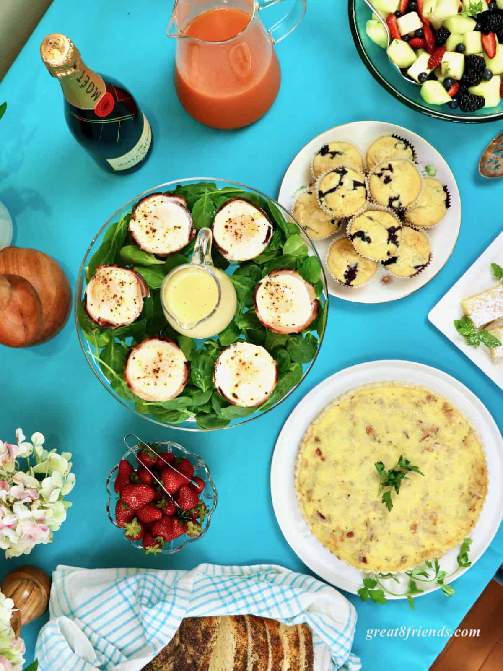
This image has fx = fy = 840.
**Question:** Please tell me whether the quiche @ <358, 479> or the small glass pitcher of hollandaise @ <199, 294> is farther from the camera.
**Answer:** The quiche

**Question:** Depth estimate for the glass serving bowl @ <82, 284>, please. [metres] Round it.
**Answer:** 0.98 m

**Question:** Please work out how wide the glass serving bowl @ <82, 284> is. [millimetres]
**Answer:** 304 mm

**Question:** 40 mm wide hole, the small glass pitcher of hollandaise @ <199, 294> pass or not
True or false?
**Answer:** False

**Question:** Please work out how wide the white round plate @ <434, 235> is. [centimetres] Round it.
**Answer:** 23 cm

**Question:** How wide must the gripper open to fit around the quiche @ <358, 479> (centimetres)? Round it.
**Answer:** 25 cm

